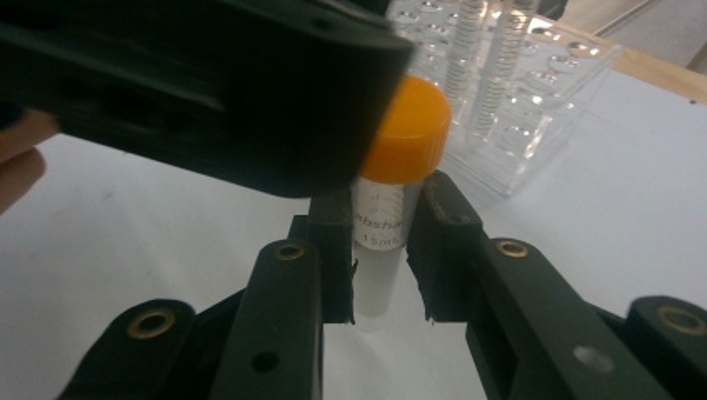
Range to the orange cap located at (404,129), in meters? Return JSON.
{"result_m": 0.060}

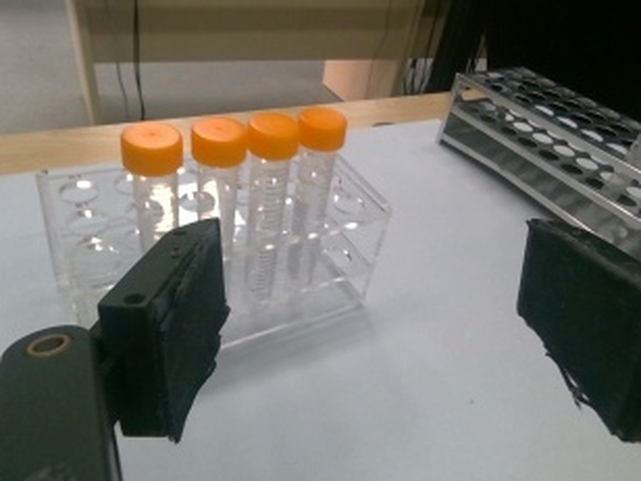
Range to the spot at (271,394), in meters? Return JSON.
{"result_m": 0.223}

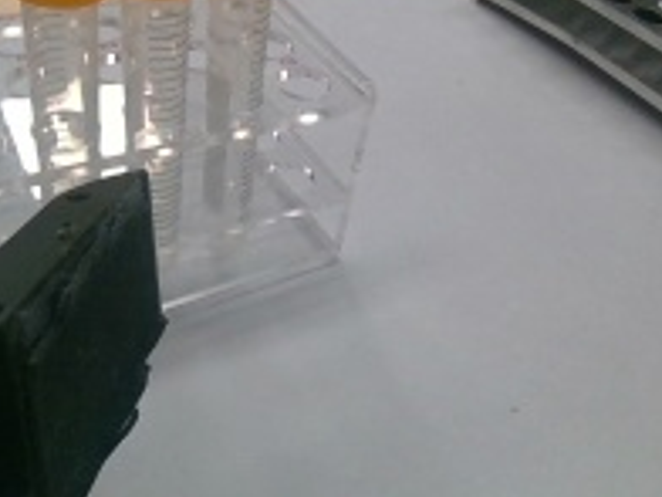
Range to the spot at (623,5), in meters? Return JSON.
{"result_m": 0.378}

